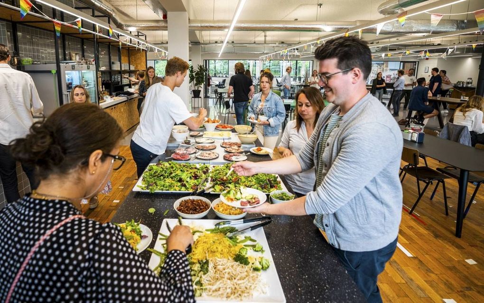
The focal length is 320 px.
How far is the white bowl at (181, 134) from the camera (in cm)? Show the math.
Opposite edges: (171, 134), (189, 134)
True size: about 19.3 cm
Size in pixels = 189 - 171 = 18 px
Depth = focal length * true size / size in pixels = 320 * 19.3 / 18 = 343.1 cm
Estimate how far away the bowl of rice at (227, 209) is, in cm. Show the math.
Opposite edges: (212, 201), (243, 217)
True size: about 19.0 cm
Size in pixels = sqrt((243 - 212)^2 + (217 - 201)^2) = 35 px
Depth = focal length * true size / size in pixels = 320 * 19.0 / 35 = 173.7 cm
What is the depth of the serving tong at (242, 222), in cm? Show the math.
Opposite edges: (214, 228), (271, 221)
True size: about 28.9 cm
Size in pixels = sqrt((271 - 214)^2 + (228 - 221)^2) = 57 px
Depth = focal length * true size / size in pixels = 320 * 28.9 / 57 = 162.2 cm
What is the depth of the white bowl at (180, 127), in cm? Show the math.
Opposite edges: (172, 128), (187, 127)
True size: about 19.9 cm
Size in pixels = sqrt((187 - 172)^2 + (128 - 127)^2) = 15 px
Depth = focal length * true size / size in pixels = 320 * 19.9 / 15 = 424.5 cm
